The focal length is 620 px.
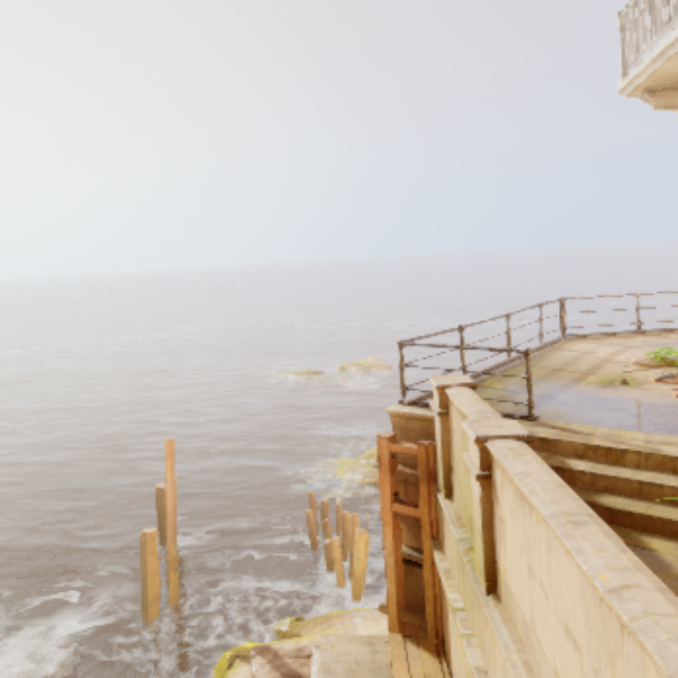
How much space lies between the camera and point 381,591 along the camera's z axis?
72.8ft

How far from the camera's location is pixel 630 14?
9261 millimetres

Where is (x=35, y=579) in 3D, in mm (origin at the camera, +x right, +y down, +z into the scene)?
(-11368, 8874, 22630)

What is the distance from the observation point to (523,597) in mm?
5523

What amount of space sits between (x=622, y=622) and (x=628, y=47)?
8.83 m

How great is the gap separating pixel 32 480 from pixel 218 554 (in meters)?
14.6

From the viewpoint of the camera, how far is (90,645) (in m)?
18.9

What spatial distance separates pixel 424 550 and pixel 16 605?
1780cm

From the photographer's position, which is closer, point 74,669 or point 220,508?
point 74,669

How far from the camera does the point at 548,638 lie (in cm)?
491

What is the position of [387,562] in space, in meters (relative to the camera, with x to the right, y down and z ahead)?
(0.63, 3.35, 10.08)

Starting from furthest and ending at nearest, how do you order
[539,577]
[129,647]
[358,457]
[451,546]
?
[358,457]
[129,647]
[451,546]
[539,577]

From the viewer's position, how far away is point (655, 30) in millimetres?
8339

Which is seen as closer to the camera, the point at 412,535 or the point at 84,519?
the point at 412,535

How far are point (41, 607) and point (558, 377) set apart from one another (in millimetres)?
18635

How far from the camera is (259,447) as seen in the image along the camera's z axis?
38.0 m

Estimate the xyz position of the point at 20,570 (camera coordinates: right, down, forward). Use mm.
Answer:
(-12364, 8827, 23320)

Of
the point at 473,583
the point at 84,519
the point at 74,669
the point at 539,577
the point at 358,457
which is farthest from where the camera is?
the point at 358,457

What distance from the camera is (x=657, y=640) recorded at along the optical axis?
322 centimetres

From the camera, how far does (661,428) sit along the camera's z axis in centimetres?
874

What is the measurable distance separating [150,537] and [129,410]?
32015 millimetres

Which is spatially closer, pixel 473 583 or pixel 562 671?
pixel 562 671

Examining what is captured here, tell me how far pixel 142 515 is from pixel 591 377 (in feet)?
74.8
